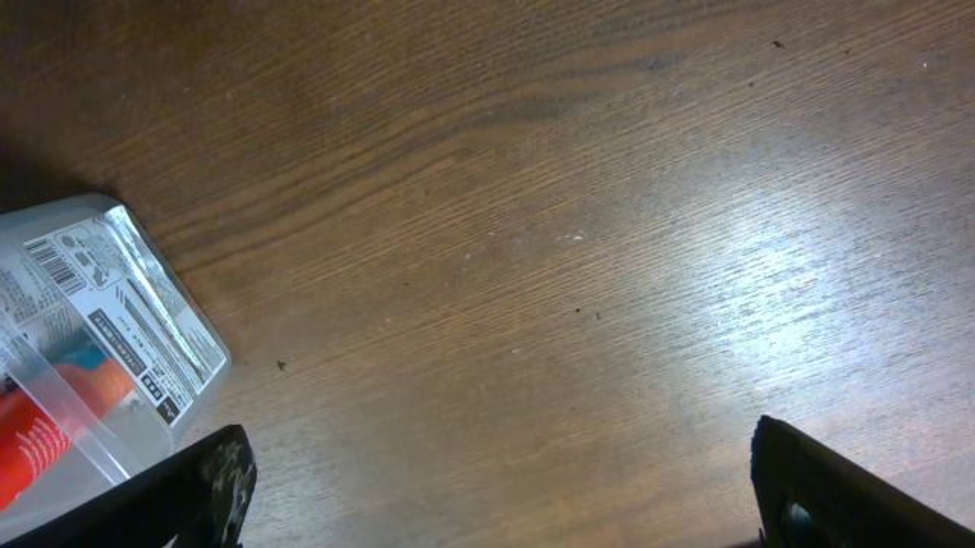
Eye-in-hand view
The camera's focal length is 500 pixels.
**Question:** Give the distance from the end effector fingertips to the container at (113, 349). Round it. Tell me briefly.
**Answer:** Estimated at 0.18 metres.

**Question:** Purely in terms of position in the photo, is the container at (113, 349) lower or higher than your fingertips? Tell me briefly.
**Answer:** The container at (113, 349) is higher in the photo.

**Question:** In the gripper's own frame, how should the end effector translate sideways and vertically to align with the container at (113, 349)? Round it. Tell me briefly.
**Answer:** Go 0.15 metres to the left and 0.04 metres down.

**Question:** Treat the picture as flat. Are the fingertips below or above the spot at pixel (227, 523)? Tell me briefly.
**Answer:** The fingertips appear above the spot at pixel (227, 523) in the picture.

